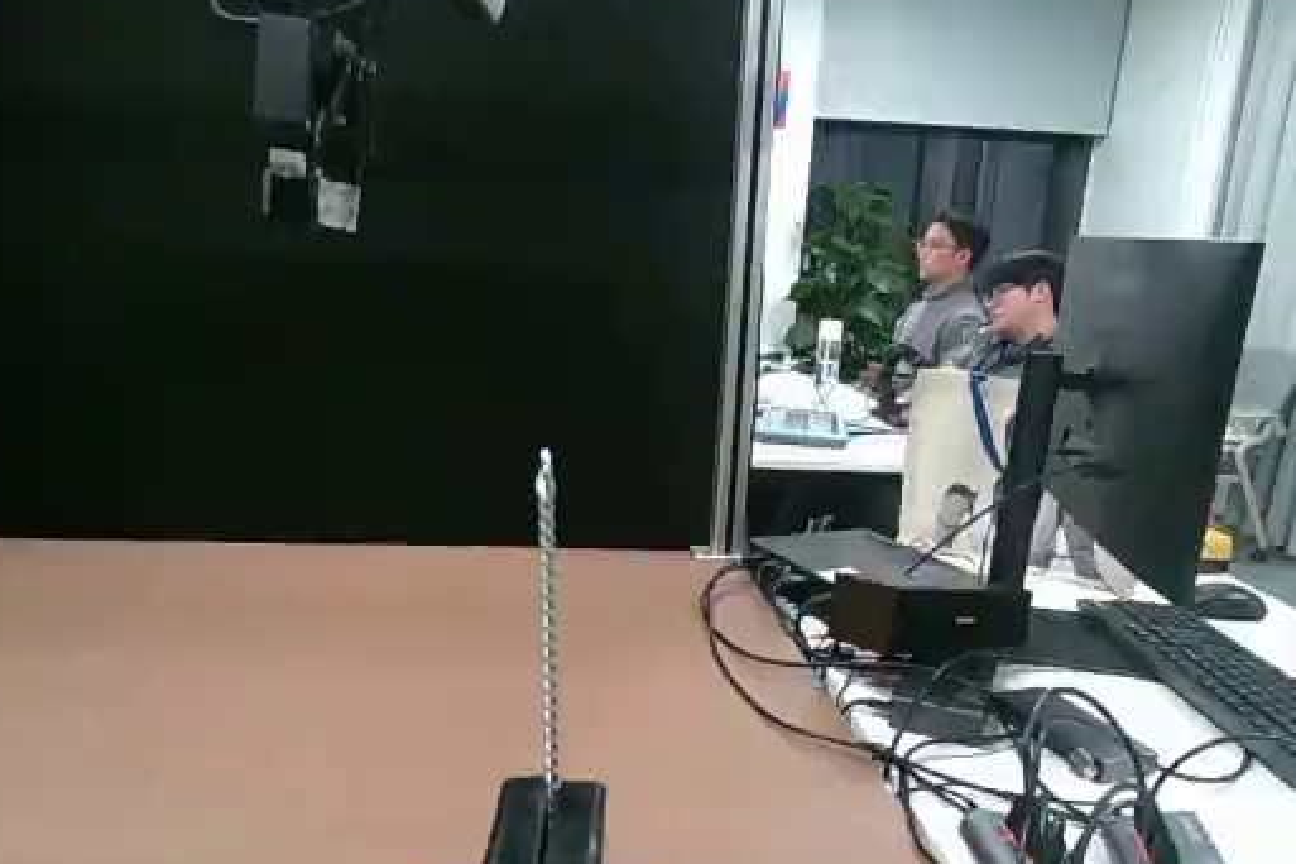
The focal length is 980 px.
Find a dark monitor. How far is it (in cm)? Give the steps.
Location: (1155, 309)
Edge pixels: (1106, 550), (1168, 240)
Size in the image = √((1168 - 1106)² + (550 - 240)²) = 316 px
Actual size ≈ 31.0 cm
Depth = focal length · actual size / size in the image = 980 · 31.0 / 316 = 96.1 cm
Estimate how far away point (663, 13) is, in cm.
118.7
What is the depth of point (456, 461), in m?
1.303
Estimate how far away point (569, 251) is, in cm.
125.0
